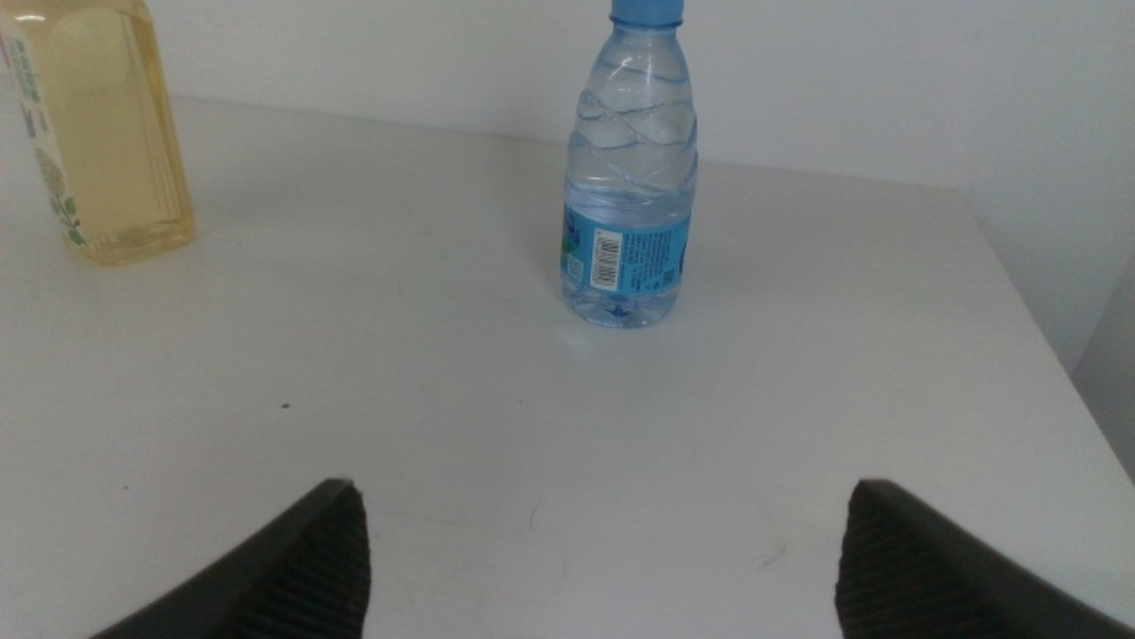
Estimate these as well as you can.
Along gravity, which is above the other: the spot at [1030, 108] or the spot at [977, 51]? The spot at [977, 51]
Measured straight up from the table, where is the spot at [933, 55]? 3.8 in
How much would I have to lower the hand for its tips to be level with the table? 5.8 in
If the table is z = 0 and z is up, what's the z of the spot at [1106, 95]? 3.3 in
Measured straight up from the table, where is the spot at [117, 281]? 0.0 in
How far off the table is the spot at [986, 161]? 1.0 in
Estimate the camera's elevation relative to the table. 9.4 in
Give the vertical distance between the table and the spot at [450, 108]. 0.7 in
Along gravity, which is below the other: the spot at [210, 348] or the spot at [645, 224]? The spot at [210, 348]
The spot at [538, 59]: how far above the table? 2.5 in
